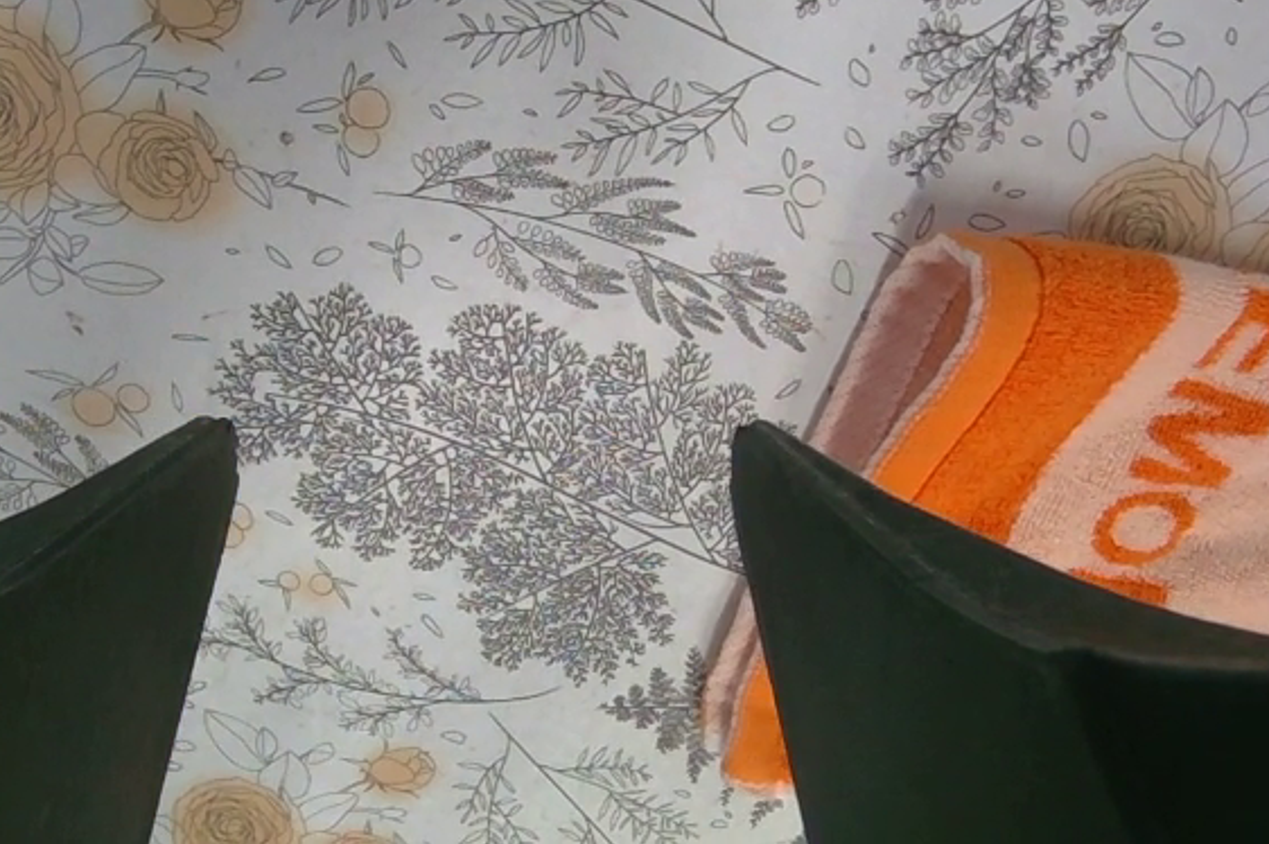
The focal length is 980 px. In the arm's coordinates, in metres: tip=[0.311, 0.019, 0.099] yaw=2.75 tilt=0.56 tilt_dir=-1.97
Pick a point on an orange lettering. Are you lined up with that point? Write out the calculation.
Orange lettering: at (1229, 416)
Where the gripper would land: (486, 276)
Gap right in the picture ~ 0.184 m
Gap up in the picture ~ -0.031 m
Picture right, in the arm's axes = (cos(yaw), sin(yaw)) = (cos(2.75), sin(2.75)) = (-0.924, 0.382)
Picture up, in the arm's axes = (-sin(yaw), cos(yaw)) = (-0.382, -0.924)
Move = gap right * picture right + gap up * picture up = 0.184 * (-0.924, 0.382) + (-0.031) * (-0.382, -0.924) = (-0.158, 0.099) m
Target = tip + move = (0.311, 0.019) + (-0.158, 0.099) = (0.153, 0.118) m
Distance to move = sqrt((-0.158)**2 + 0.099**2) = 0.186 m
Lined up (within 0.02 m)? 0.186 >= 0.02, so no
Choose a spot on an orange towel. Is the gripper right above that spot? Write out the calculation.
Orange towel: at (1168, 418)
Where the gripper would land: (486, 276)
Gap right in the picture ~ 0.169 m
Gap up in the picture ~ -0.032 m
Picture right, in the arm's axes = (cos(yaw), sin(yaw)) = (cos(2.75), sin(2.75)) = (-0.924, 0.382)
Picture up, in the arm's axes = (-sin(yaw), cos(yaw)) = (-0.382, -0.924)
Move = gap right * picture right + gap up * picture up = 0.169 * (-0.924, 0.382) + (-0.032) * (-0.382, -0.924) = (-0.144, 0.094) m
Target = tip + move = (0.311, 0.019) + (-0.144, 0.094) = (0.167, 0.113) m
Distance to move = sqrt((-0.144)**2 + 0.094**2) = 0.172 m
Lined up (within 0.02 m)? 0.172 >= 0.02, so no
